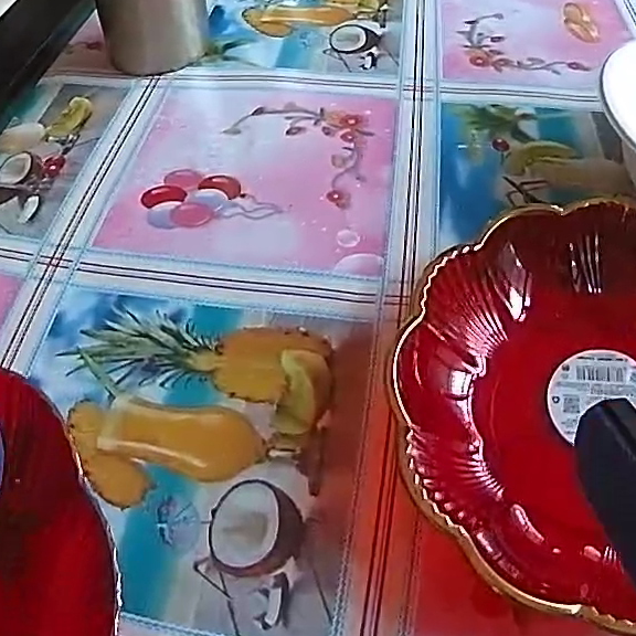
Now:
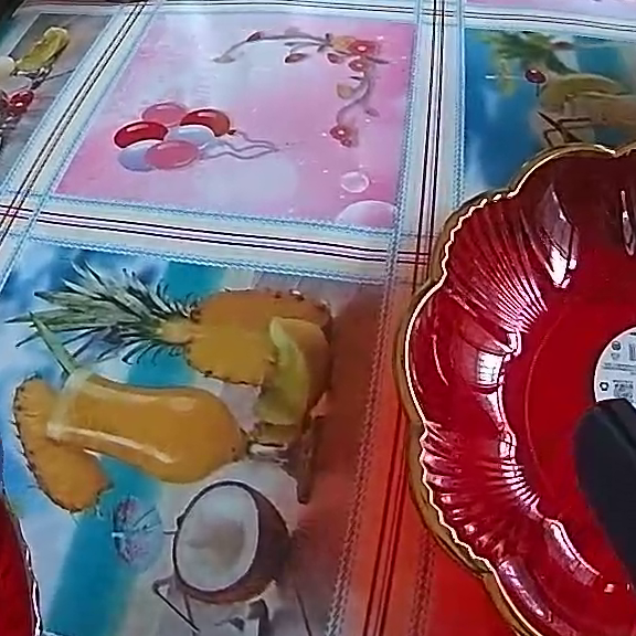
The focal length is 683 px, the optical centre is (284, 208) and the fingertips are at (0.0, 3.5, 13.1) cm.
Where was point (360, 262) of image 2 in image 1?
[354, 304]
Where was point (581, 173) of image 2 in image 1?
[535, 229]
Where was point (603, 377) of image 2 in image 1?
[555, 391]
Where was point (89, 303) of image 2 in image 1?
[129, 339]
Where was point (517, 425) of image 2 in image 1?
[484, 429]
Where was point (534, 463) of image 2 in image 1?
[498, 459]
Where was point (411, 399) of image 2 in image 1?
[398, 406]
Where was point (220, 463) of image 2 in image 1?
[245, 465]
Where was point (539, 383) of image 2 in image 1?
[502, 396]
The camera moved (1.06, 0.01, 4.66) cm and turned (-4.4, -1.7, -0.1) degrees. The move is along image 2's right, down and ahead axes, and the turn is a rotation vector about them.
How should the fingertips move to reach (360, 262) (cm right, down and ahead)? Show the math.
Match in image 1: (354, 304)
Lens distortion: small
Corrected for the turn = (354, 304) rotated by (4.4, 1.7, 0.1) degrees = (374, 251)
Disparity in x = 374 - 360 = 14 px
Pixels from centre = 374 - 284 = 90 px
Depth = (focal length * move right - pixels from centre * move ahead) / disparity = (683 * 1.06 - 90 * 4.66) / 14 = (723.98 - 419.4) / 14 = 304.58 / 14 = 21.8 cm
Right of the camera = (x - centre x) * depth / focal length = (360 - 284) * 21.8 / 683 = 2.4 cm
Down from the camera = (y - centre y) * depth / focal length = (262 - 208) * 21.8 / 683 = 1.7 cm
From the fingertips = (right, down, depth) - fingertips = (2.4, 1.7, 21.8) - (0.0, 3.5, 13.1) = (2.4, -1.8, 8.7) cm
Would closing now pinch that exact spot? no
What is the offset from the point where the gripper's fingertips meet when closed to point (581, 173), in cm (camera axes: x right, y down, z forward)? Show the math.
Match in image 1: (535, 229)
Lens distortion: too large to triangulate
Estimated depth ~ 19.4 cm
Right of the camera ~ 9.0 cm
Down from the camera ~ -1.0 cm
From the fingertips = (right, down, depth) - fingertips = (9.0, -1.0, 19.4) - (0.0, 3.5, 13.1) = (9.0, -4.5, 6.3) cm
Would closing now pinch that exact spot? no
